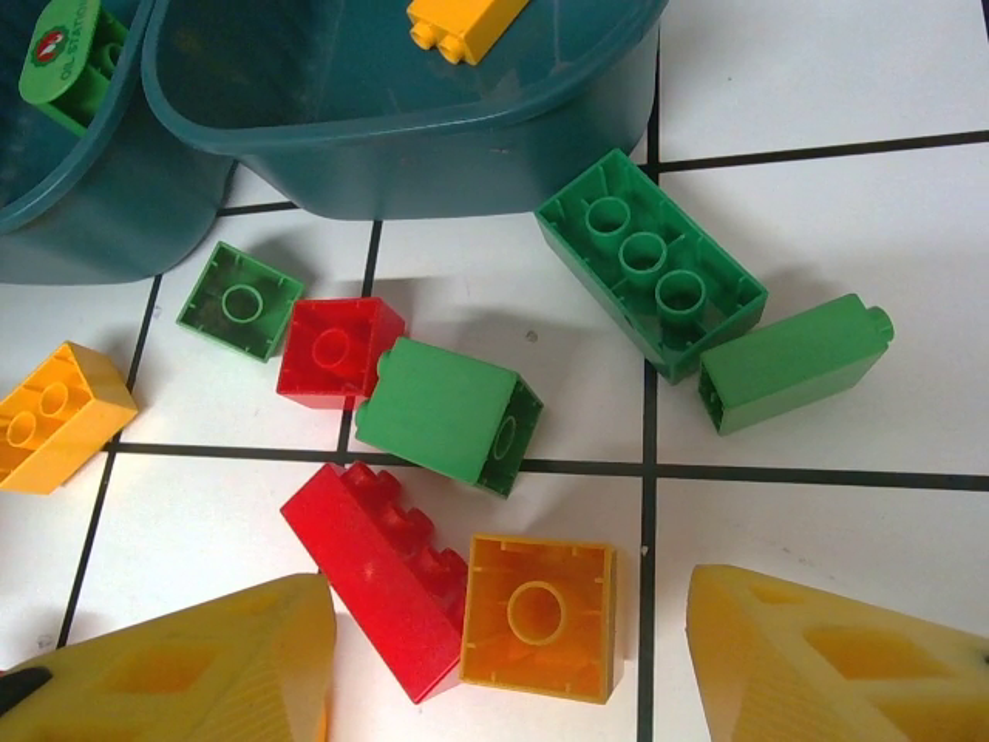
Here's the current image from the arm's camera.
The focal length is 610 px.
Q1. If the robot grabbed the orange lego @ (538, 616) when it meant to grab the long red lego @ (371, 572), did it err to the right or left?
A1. right

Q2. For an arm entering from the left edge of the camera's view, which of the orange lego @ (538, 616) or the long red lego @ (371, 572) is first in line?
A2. the long red lego

